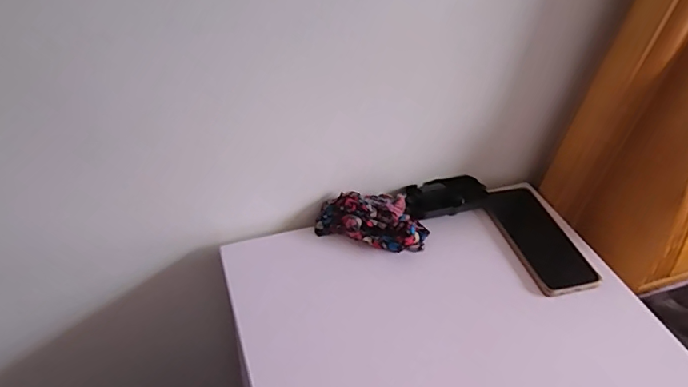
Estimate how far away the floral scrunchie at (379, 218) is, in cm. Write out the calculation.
Edges: (321, 207), (429, 231)
True span ≈ 13.3 cm
Span in the image = √((429 − 321)² + (231 − 207)²) = 111 px
Focal length ≈ 470 px
Distance from the camera = focal length × true span ÷ span in the image = 470 × 13.3 ÷ 111 = 56.3 cm
